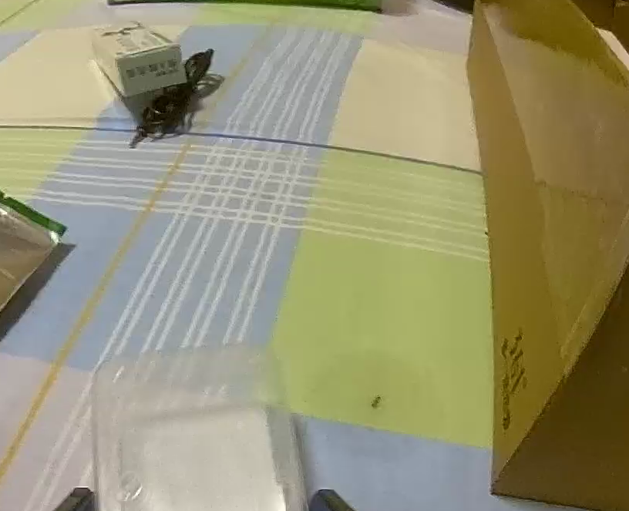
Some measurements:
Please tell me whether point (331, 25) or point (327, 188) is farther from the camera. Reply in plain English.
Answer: The more distant is point (331, 25).
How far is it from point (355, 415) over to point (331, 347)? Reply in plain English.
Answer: I get 3.1 centimeters.
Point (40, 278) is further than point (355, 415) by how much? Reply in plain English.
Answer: Depth difference is 4.2 centimeters.
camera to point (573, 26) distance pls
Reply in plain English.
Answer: 14.9 centimeters from the camera.
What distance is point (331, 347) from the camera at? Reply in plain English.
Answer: Roughly 21.7 centimeters.
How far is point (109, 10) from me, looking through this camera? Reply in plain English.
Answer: 50.6 centimeters from the camera.
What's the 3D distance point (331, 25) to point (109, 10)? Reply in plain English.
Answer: I'd say 21.5 centimeters.
